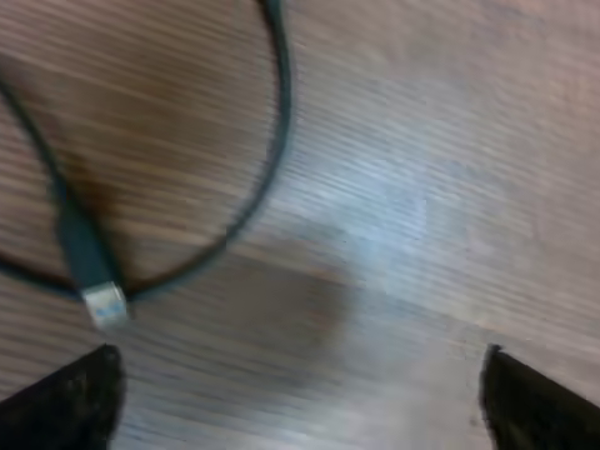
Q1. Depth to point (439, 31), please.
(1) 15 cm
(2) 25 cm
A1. (1) 15 cm

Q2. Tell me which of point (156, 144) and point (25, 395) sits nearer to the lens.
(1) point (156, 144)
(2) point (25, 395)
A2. (2) point (25, 395)

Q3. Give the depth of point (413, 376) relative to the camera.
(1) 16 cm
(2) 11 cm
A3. (1) 16 cm

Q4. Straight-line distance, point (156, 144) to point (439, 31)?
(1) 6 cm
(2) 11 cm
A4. (2) 11 cm

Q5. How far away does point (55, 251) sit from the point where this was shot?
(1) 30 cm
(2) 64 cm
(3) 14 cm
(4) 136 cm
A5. (3) 14 cm

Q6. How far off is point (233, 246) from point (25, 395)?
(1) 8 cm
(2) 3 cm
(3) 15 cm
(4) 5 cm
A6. (1) 8 cm

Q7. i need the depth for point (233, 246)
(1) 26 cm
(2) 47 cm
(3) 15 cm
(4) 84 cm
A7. (3) 15 cm

